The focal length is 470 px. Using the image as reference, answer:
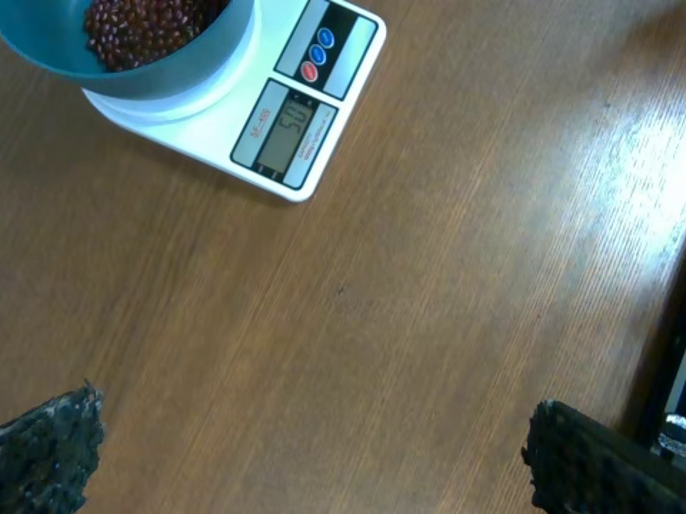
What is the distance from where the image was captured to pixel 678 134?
1.115ft

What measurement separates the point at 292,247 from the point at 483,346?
14.9cm

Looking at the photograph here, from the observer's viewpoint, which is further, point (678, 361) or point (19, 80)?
point (19, 80)

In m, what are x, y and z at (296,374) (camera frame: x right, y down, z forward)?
(-0.032, 0.081, 0.319)

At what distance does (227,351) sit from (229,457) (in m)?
0.071

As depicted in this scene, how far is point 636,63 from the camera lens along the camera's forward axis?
1.147ft

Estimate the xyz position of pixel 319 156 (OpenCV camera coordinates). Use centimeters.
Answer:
(-1.7, -7.1, 32.9)

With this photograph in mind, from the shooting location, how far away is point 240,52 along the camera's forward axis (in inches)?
12.52

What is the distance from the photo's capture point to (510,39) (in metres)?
0.356

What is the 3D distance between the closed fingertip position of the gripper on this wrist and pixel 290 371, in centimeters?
23.1

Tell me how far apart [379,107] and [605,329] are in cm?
22.2

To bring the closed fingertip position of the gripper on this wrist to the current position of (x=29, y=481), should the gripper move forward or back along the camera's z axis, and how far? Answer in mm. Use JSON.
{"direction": "back", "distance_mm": 24}

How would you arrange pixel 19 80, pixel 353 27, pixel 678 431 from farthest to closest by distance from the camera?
pixel 19 80 → pixel 353 27 → pixel 678 431

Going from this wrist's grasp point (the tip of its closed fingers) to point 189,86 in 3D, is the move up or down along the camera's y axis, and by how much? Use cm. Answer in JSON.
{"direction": "up", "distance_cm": 14.5}

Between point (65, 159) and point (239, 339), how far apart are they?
199mm

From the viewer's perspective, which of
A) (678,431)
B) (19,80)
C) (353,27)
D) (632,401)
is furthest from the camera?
(19,80)

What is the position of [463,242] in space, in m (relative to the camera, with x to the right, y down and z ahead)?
(0.085, -0.011, 0.331)

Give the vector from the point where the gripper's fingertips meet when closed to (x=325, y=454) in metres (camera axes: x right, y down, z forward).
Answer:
(-0.007, 0.099, 0.215)

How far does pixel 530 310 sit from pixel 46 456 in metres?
0.305

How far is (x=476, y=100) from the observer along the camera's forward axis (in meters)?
0.348

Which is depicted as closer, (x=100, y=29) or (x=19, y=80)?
(x=100, y=29)

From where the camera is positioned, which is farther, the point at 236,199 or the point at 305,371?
the point at 236,199

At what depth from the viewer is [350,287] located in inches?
12.92

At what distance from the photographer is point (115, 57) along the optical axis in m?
0.317

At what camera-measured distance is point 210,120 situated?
32.7cm

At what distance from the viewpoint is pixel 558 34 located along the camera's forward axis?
0.355 m
